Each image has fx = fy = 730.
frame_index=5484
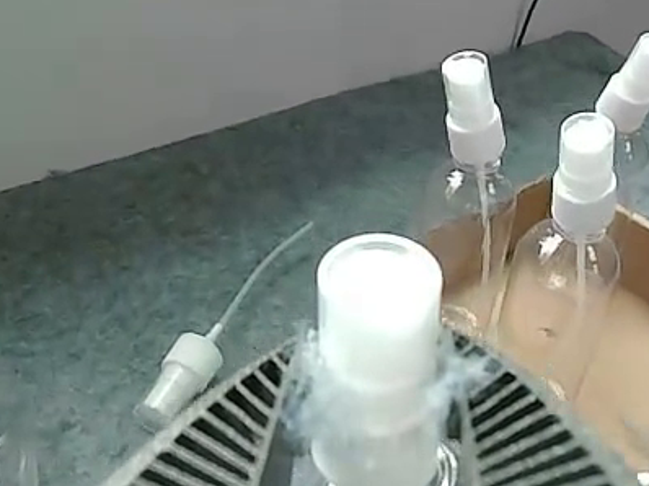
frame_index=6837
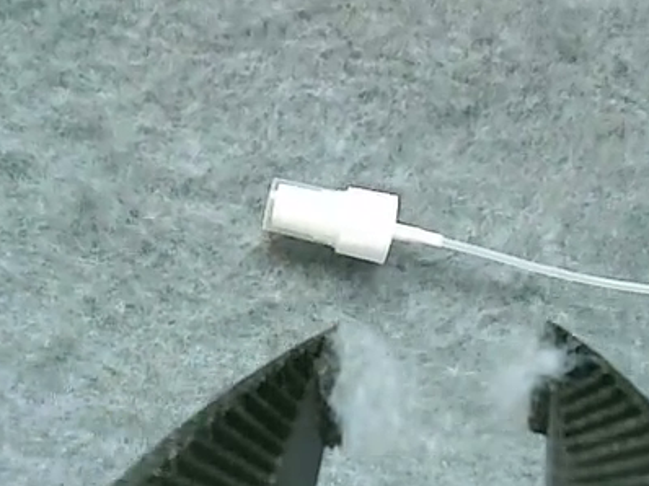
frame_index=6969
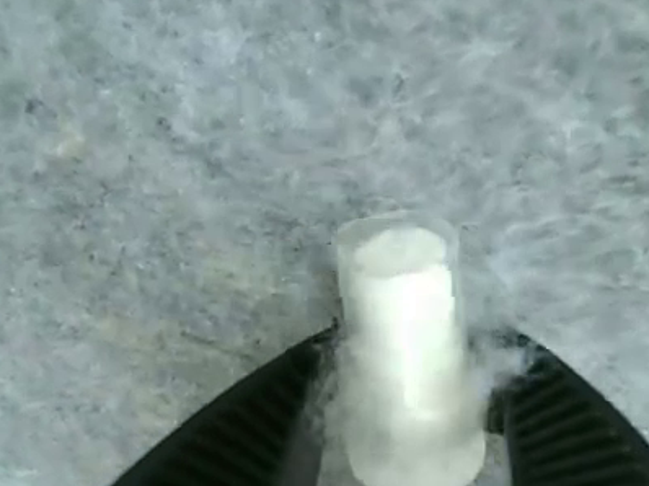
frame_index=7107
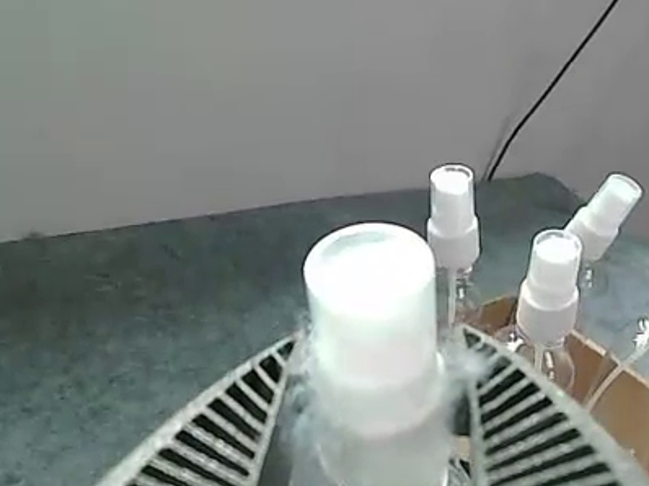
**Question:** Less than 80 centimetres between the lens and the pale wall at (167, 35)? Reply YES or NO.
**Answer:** YES

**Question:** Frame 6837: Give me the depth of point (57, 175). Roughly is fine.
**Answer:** approx. 25 centimetres

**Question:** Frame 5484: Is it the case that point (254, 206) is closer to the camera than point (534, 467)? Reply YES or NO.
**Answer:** NO

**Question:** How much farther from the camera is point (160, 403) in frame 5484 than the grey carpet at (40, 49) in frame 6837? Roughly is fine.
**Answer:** 12 centimetres

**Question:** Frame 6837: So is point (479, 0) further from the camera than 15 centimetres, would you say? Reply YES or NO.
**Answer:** YES

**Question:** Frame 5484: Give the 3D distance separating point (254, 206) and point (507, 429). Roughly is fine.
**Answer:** approx. 45 centimetres

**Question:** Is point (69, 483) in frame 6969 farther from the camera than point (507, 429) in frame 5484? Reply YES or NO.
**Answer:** YES

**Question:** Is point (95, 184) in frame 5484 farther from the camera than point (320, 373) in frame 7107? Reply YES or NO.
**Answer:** YES

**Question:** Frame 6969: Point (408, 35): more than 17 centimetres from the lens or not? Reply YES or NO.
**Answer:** NO

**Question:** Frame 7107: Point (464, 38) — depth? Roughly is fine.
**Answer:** approx. 62 centimetres

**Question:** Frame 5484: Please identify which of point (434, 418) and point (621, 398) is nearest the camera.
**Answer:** point (434, 418)

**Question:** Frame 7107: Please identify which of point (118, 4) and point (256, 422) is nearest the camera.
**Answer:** point (256, 422)

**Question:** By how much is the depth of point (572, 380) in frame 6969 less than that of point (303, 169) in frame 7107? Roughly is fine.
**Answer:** 47 centimetres

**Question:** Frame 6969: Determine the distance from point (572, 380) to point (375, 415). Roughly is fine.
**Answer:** approx. 3 centimetres

